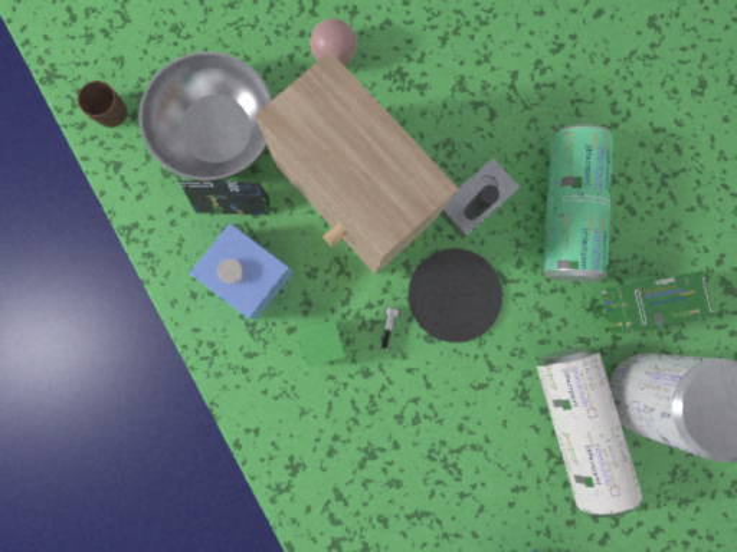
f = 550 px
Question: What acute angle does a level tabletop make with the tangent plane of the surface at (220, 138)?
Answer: Approx. 0 degrees

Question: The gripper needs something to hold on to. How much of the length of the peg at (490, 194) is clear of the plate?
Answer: Approx. 64mm

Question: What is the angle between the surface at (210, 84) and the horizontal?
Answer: Approx. 34 degrees

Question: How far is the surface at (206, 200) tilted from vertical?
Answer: Approx. 16 degrees

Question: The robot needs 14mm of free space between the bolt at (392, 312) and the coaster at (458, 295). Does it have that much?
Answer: No

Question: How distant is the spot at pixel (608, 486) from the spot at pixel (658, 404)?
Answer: Approx. 82mm

